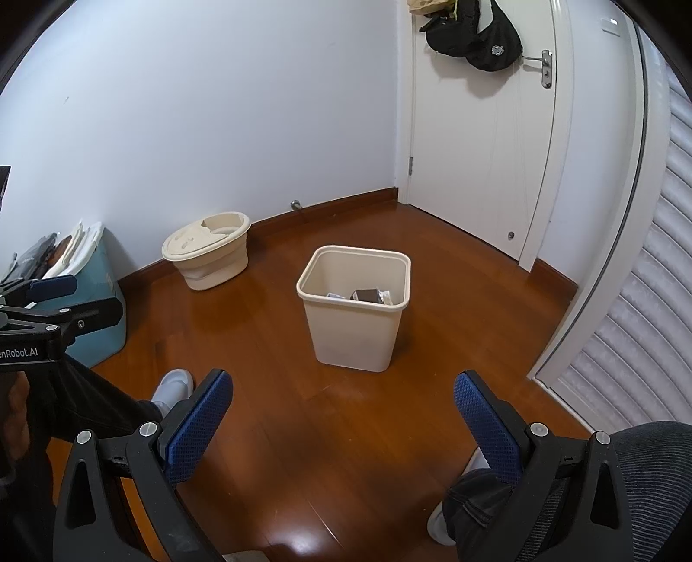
Prompt: Suppose the camera sits at the origin with axes x right, y up, z backward. Where, in inches, is the white slipper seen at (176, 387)?
Response: -19.0, -10.3, -24.4

